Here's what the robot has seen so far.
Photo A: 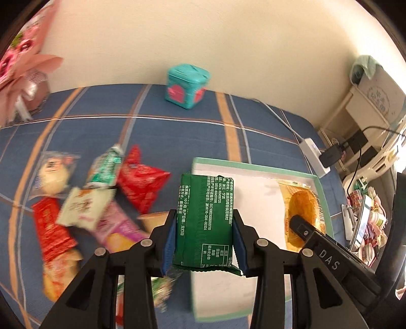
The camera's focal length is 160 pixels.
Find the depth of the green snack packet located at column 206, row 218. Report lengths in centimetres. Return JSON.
{"answer_cm": 10}
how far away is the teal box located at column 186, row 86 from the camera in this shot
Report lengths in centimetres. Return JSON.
{"answer_cm": 28}
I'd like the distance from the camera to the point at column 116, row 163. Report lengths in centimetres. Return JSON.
{"answer_cm": 19}
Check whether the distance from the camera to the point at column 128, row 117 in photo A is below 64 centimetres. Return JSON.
{"answer": true}
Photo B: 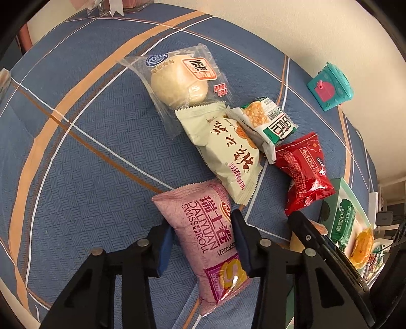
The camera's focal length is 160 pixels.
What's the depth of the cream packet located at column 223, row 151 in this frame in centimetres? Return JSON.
{"answer_cm": 12}
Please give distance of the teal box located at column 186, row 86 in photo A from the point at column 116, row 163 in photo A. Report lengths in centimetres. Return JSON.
{"answer_cm": 21}
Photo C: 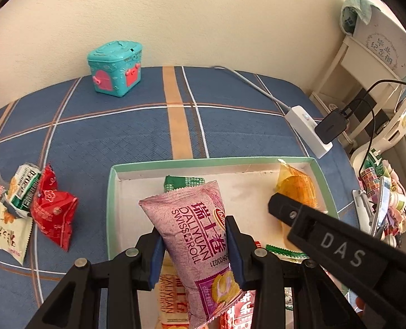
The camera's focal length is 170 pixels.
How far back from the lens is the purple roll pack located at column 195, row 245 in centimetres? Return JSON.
{"answer_cm": 9}
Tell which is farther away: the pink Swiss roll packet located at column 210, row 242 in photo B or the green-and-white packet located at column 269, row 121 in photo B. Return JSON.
{"answer": "green-and-white packet"}
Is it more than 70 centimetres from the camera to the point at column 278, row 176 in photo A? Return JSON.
{"answer": false}
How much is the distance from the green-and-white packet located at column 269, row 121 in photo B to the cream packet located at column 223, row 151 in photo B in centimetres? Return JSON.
{"answer_cm": 7}
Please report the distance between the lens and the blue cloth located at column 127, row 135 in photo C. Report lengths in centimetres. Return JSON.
{"answer_cm": 22}
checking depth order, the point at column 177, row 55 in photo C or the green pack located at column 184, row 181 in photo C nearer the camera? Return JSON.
{"answer": "green pack located at column 184, row 181 in photo C"}
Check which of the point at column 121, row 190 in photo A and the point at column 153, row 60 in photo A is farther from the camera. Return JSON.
{"answer": "point at column 153, row 60 in photo A"}
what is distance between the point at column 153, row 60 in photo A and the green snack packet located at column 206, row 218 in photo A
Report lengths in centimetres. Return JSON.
{"answer_cm": 40}
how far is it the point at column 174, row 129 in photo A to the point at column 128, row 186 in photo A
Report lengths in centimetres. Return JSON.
{"answer_cm": 15}
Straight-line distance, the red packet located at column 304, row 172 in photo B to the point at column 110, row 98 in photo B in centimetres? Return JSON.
{"answer_cm": 21}
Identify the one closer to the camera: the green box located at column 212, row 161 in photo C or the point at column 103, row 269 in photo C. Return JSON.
{"answer": "point at column 103, row 269 in photo C"}
